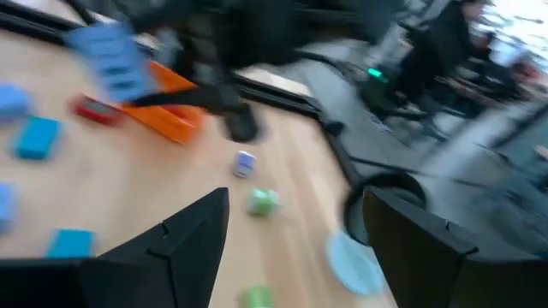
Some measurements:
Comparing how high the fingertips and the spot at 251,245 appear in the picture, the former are higher.
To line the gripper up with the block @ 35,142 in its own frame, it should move 30.5 cm to the left and 5.4 cm down.
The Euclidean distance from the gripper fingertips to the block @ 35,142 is 38.5 cm.
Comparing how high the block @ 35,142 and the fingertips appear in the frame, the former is higher.
